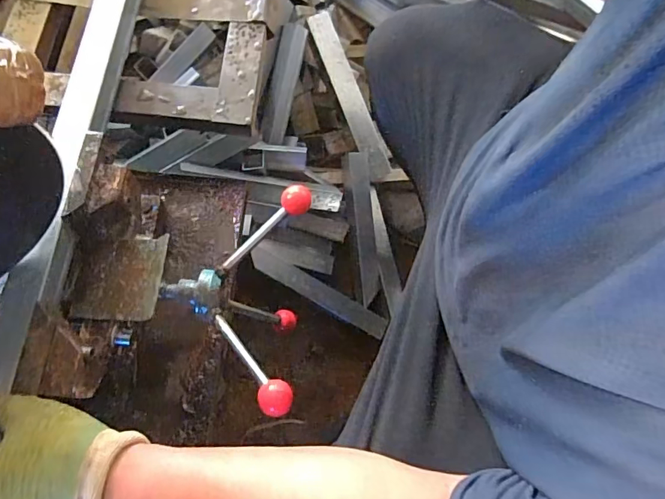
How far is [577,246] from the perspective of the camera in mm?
315

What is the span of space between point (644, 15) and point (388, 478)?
311mm

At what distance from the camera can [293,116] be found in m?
0.997

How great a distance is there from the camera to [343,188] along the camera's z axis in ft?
3.173

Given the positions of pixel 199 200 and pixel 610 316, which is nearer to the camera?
pixel 610 316

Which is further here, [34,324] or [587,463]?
[34,324]

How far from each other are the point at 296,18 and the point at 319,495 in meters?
0.924

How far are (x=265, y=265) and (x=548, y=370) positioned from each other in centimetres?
60.4

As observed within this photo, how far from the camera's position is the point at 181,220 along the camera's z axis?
0.656 m

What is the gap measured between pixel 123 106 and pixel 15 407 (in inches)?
14.94

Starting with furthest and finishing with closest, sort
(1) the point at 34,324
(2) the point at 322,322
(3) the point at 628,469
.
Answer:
(2) the point at 322,322
(1) the point at 34,324
(3) the point at 628,469

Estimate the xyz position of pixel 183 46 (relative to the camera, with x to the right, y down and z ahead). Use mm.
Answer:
(-303, -409, 899)

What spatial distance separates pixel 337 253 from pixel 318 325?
5.86 inches

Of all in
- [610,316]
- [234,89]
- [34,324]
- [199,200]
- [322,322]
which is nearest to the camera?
[610,316]

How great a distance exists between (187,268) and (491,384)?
41.5 centimetres

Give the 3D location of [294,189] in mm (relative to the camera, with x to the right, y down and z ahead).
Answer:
(-45, -67, 512)

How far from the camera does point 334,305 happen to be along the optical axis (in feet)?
2.906

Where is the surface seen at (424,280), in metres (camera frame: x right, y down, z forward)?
(0.095, 0.033, 0.511)

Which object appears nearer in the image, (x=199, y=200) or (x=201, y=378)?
(x=201, y=378)

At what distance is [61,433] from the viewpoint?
0.325m

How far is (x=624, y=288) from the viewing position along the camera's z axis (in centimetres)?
26.7

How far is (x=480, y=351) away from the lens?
43.8 cm

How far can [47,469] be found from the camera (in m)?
0.311
